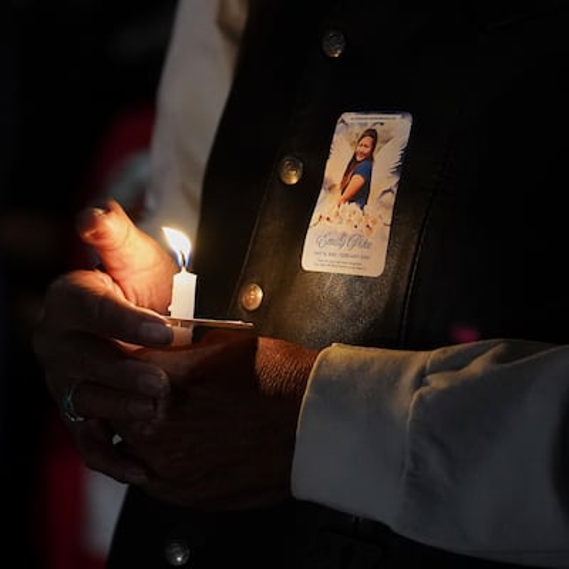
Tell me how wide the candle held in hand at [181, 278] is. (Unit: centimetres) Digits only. 1.4
